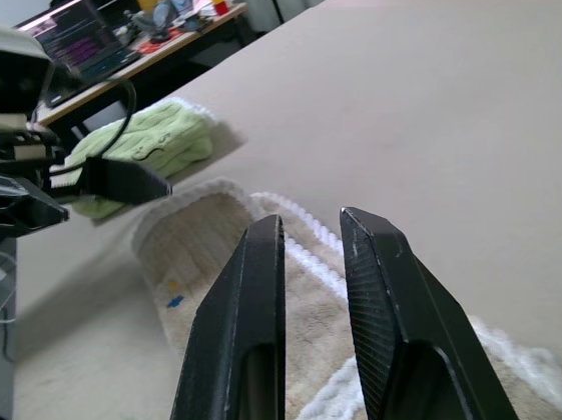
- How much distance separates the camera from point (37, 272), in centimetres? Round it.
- 38cm
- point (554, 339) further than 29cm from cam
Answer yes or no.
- no
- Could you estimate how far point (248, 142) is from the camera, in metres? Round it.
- 0.41m
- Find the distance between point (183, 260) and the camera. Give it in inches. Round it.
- 11in
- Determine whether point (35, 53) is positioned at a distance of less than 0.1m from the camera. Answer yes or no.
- no
